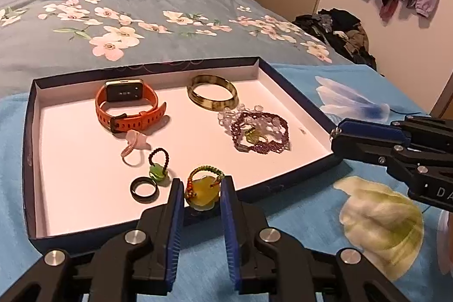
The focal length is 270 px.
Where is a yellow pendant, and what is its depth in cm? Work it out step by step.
Location: (206, 196)
Edges: (201, 210), (208, 175)
Apparent size = √((208 − 201)² + (210 − 175)²) = 36 px
True size ≈ 1.7 cm
Depth = focal length × true size ÷ apparent size = 270 × 1.7 ÷ 36 = 12.8 cm
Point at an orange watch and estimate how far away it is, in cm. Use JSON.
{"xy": [117, 91], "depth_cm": 27.4}
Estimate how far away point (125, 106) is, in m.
0.282
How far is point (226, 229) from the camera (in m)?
0.089
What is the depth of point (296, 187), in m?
0.232
